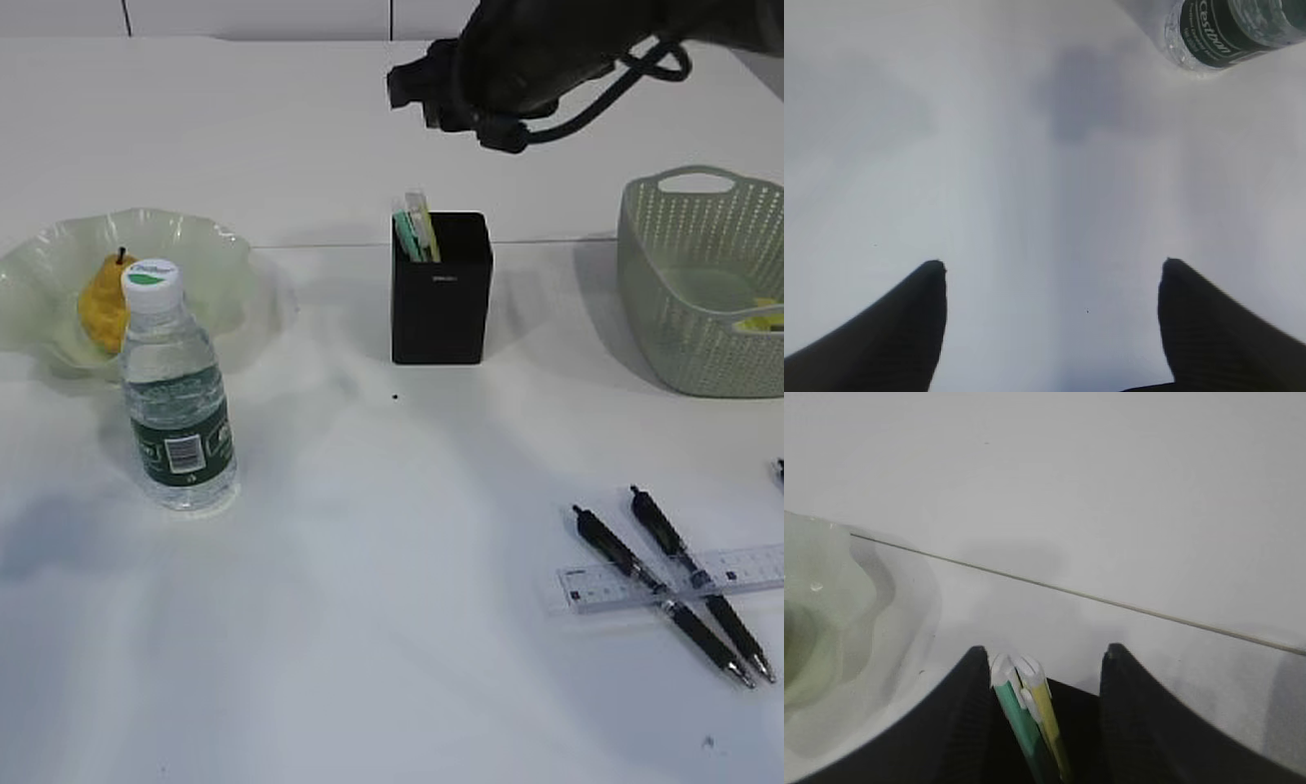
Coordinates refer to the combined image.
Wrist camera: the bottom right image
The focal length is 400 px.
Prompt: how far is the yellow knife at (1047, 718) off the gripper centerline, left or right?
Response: 0.3 centimetres right.

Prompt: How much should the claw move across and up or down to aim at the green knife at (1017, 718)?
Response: Go 1.3 centimetres left and 8.6 centimetres down.

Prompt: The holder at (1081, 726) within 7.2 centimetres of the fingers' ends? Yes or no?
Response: no

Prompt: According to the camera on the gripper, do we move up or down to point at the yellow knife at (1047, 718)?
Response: Go down.

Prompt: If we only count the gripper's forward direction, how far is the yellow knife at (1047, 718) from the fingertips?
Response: 6.4 centimetres in the pointing direction.

